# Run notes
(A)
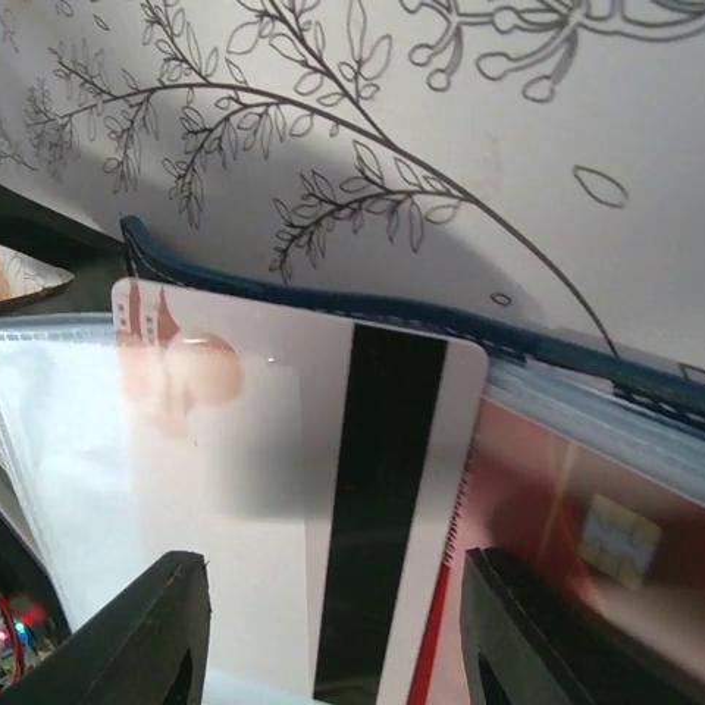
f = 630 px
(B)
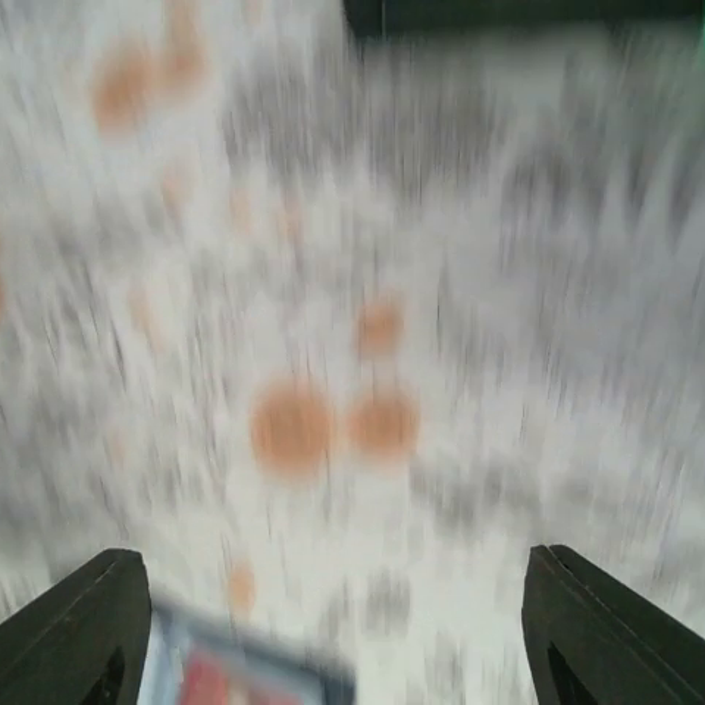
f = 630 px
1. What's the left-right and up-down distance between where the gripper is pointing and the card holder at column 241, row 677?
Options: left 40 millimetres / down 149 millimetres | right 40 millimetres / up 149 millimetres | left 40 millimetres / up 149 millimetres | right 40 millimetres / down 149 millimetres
left 40 millimetres / down 149 millimetres
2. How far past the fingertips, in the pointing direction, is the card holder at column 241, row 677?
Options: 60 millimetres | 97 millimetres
97 millimetres
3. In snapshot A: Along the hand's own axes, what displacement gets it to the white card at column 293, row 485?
Left 8 millimetres / up 8 millimetres / forward 13 millimetres
